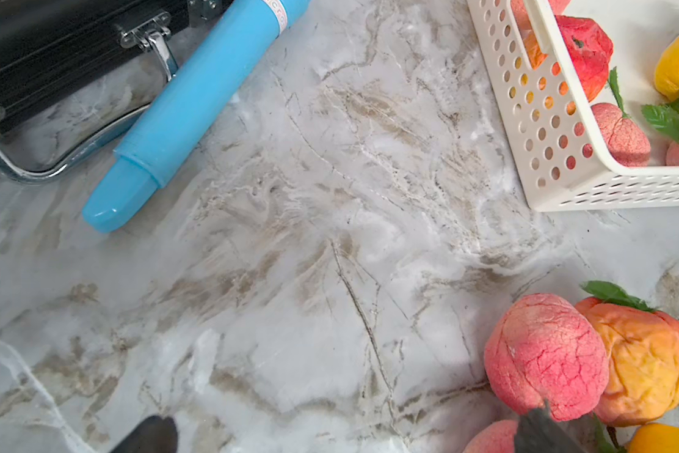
Query: Suppose someone pokes the thin green leaf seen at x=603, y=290 so it slides right in the picture; does it go toward the centre or away from the centre of the frame?
Result: away from the centre
Query: To drag the thin green leaf toward the centre of the photo, which way should it be pulled, left or right?
Result: left
Query: With pixel columns counted from the left edge, is the speckled pink peach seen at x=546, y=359's column minus the centre column positive or negative?
Result: positive
Query: From the camera's view, is it false that the speckled pink peach is to the right of the gripper?
Result: no
